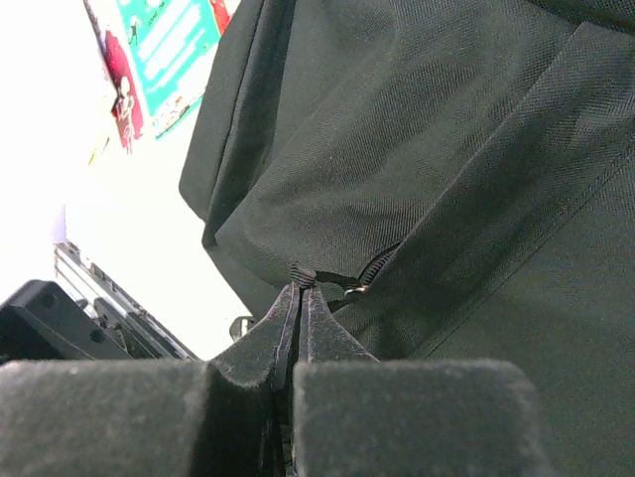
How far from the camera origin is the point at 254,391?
1.75 inches

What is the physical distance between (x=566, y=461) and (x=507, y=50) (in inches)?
7.12

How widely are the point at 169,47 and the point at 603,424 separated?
0.434 metres

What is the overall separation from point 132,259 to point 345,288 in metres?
0.416

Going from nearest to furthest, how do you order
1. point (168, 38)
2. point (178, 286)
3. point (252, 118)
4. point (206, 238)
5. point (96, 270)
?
point (252, 118) → point (206, 238) → point (168, 38) → point (178, 286) → point (96, 270)

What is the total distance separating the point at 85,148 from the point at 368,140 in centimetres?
52.4

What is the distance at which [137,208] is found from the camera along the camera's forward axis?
1.634 feet

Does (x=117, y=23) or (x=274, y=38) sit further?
(x=117, y=23)

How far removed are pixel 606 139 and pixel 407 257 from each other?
0.293 ft

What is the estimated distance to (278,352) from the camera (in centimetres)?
8.3

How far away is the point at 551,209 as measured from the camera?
15.8cm

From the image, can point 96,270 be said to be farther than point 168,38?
Yes

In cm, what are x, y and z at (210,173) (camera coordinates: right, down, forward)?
(-7.8, -4.8, 27.5)

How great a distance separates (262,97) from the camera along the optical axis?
23.9 centimetres

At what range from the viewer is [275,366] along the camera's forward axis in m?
0.075

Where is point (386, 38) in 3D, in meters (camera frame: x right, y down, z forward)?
(0.032, -0.097, 0.185)

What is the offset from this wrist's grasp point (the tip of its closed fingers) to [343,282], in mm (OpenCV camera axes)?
(18, 2, 55)

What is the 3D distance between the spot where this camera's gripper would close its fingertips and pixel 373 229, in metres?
0.068

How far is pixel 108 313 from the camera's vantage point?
1.876ft

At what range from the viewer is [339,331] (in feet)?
0.316

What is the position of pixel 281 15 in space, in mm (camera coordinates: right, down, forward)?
(-22, -127, 217)

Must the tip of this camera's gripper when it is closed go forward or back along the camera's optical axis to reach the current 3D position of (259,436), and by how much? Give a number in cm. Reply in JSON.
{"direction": "back", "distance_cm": 9.3}

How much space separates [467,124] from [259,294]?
183 millimetres

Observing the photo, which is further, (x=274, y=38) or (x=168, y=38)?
(x=168, y=38)

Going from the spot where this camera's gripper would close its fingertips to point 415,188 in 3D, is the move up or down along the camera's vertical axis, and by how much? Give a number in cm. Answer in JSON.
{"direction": "up", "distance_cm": 4.5}

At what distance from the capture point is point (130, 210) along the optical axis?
51.1 centimetres

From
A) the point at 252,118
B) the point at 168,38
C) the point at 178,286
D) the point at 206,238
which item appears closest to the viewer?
the point at 252,118
